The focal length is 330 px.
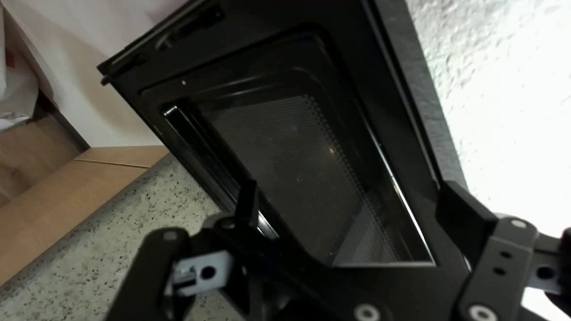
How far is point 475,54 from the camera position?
175 mm

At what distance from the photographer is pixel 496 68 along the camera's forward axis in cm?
17.4

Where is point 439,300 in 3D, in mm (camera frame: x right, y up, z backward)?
(39, -36, -84)

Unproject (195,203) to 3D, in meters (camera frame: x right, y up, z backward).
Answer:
(-0.106, -0.049, -0.375)

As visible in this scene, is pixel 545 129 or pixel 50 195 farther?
pixel 50 195

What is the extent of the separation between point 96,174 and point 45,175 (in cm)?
49.5

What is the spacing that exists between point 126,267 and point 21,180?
869 millimetres

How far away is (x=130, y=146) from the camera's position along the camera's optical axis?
0.697 metres

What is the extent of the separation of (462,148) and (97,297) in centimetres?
33.7

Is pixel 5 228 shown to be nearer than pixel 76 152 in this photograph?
Yes

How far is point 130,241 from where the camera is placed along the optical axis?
1.073ft

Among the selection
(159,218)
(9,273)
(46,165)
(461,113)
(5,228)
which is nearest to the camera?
(461,113)

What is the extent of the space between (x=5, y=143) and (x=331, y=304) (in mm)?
1180

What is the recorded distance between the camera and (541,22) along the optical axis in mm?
151

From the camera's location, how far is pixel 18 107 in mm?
749

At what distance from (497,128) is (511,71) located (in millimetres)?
36

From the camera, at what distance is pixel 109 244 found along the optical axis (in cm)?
31.4

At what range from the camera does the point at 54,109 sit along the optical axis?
96.8 centimetres

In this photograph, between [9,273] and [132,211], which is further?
[9,273]

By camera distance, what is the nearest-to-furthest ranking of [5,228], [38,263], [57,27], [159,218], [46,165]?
[38,263] → [159,218] → [57,27] → [5,228] → [46,165]

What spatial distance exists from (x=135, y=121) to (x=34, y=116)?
625mm

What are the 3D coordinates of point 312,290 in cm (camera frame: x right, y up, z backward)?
(0.6, -3.1, -7.8)

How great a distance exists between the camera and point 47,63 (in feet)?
2.406
